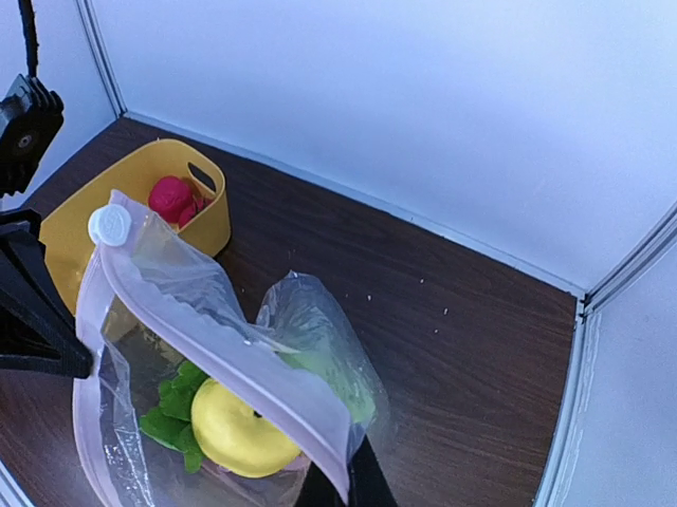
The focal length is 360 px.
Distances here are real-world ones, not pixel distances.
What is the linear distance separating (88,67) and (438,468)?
1088 millimetres

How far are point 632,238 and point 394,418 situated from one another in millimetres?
441

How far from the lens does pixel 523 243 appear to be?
1.791ft

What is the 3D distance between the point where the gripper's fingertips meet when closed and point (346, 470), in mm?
25

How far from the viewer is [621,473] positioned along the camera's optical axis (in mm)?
275

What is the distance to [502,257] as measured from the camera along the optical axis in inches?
22.23

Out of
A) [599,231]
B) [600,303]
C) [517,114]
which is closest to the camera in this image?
[517,114]

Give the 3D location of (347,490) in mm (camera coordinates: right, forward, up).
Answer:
(1, 64, -50)

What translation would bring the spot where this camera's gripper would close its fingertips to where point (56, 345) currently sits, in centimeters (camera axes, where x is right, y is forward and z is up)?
(-13.1, 3.0, 1.2)

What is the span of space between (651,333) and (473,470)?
300mm

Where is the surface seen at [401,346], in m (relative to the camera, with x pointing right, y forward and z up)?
(0.078, 0.468, -0.129)

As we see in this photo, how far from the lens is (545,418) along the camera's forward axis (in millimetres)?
407

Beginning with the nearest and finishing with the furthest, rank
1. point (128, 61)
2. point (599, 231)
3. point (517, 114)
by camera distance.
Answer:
point (517, 114) → point (599, 231) → point (128, 61)

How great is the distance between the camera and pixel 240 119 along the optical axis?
641 millimetres

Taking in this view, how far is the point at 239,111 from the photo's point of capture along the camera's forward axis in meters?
0.625

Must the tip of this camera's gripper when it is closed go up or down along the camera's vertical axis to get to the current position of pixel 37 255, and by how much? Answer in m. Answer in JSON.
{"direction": "up", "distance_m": 0.053}

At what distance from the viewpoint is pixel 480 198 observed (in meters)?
0.528

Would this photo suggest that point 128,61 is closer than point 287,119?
No

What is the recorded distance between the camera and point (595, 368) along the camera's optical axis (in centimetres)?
45.1

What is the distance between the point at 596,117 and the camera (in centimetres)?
34.7

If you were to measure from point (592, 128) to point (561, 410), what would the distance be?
38.8 centimetres

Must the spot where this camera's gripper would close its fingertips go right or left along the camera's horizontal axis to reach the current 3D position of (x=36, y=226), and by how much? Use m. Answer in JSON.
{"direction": "left", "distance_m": 0.186}

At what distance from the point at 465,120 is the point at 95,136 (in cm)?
83.8

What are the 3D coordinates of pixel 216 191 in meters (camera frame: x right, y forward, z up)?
(-0.186, 0.498, 0.087)

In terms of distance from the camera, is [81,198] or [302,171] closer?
[81,198]

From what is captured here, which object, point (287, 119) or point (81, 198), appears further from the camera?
point (287, 119)

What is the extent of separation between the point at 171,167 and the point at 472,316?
536mm
